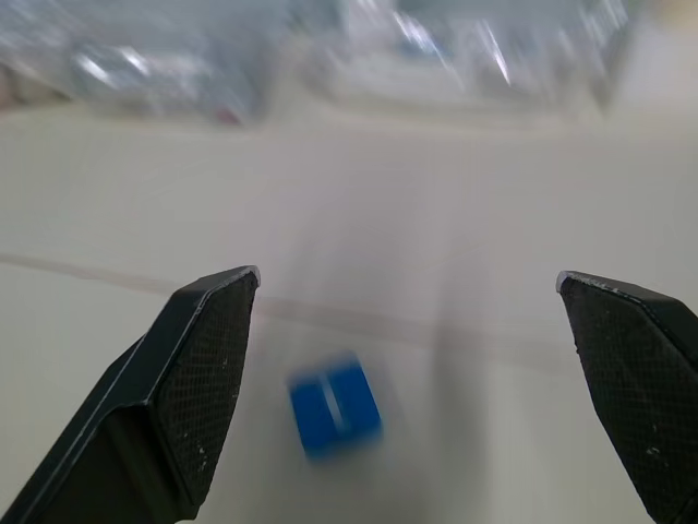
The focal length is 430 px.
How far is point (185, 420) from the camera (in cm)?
6.4
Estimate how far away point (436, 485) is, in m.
0.13
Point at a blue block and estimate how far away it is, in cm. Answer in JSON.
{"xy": [335, 409], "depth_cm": 14.2}
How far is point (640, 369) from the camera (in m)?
0.07
